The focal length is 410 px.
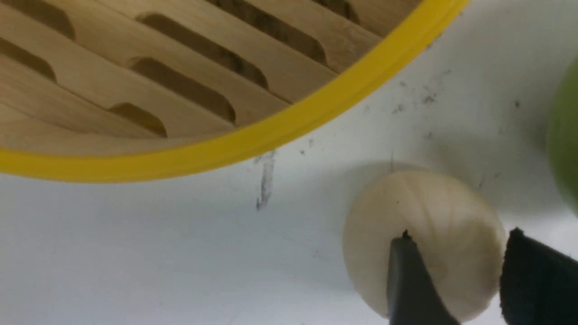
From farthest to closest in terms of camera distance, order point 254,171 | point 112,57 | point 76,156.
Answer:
point 254,171 > point 112,57 > point 76,156

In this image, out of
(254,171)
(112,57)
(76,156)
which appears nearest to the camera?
(76,156)

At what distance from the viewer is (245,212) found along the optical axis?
0.16 m

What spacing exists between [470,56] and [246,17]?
75mm

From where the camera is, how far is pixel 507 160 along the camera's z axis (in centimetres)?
14.3

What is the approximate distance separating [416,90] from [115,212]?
0.12 m

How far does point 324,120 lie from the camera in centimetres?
8.7

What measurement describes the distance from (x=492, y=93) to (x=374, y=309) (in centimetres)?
8.4

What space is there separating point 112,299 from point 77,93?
9.1 cm

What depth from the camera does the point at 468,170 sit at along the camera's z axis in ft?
0.48

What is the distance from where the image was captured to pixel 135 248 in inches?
6.57

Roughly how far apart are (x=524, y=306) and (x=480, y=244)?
0.103 ft

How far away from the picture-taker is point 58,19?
126mm

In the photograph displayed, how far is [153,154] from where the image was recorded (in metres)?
0.09

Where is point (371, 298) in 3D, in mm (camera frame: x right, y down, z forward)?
(25, 44, 140)

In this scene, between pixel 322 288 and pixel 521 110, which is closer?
pixel 521 110

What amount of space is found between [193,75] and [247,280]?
0.275 feet

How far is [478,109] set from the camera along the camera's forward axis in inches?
5.53

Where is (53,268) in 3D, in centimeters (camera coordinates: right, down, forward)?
(-10.2, 4.1, 17.3)

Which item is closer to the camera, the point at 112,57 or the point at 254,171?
the point at 112,57

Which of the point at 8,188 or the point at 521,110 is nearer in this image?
the point at 521,110

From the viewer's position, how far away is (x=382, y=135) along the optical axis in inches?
5.75

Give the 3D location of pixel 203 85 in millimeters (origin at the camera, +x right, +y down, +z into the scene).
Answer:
(-29, -26, 127)
